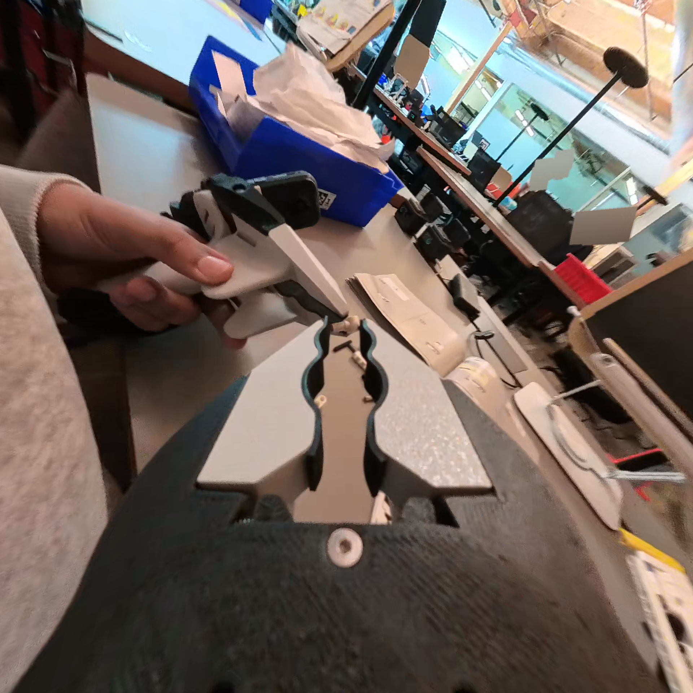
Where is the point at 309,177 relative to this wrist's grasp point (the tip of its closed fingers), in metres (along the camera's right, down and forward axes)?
(-0.031, -0.129, 0.093)

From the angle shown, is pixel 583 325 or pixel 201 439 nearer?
pixel 201 439

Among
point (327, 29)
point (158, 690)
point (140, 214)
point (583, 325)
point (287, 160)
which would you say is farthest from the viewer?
point (327, 29)

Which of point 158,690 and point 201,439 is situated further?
point 201,439

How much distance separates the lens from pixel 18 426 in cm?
10.4

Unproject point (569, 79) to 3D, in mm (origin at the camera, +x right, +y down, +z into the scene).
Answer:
(3634, -4353, 4748)

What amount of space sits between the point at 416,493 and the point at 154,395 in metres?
0.189

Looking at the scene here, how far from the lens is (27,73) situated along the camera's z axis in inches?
17.83

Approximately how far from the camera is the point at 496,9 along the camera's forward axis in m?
4.963

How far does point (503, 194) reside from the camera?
2.867 metres

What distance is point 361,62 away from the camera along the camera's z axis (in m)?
3.749

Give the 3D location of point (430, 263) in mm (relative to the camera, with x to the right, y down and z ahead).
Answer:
(198, -194, 682)

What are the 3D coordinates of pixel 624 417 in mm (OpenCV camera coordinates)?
(1674, 426, 1748)

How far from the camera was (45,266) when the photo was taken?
0.522ft

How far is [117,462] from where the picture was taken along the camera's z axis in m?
0.165

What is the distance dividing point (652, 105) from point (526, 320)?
12.270 feet

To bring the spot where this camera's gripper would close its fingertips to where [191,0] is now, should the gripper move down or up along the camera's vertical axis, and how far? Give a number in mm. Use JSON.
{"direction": "up", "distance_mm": 927}

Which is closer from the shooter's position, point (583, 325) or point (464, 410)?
point (464, 410)

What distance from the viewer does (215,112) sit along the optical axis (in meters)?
0.380

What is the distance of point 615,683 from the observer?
0.038m

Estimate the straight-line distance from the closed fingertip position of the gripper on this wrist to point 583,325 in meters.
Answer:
0.431

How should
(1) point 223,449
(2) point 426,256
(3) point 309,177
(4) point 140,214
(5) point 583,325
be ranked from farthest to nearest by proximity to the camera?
(2) point 426,256, (5) point 583,325, (3) point 309,177, (4) point 140,214, (1) point 223,449

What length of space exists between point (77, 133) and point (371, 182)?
427 mm

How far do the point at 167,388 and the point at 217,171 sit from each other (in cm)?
34.2

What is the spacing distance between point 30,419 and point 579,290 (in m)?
1.945

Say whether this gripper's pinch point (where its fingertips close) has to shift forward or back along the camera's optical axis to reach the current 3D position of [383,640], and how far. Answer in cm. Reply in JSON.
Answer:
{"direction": "back", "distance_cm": 11.2}

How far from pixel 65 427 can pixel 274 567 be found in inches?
5.07
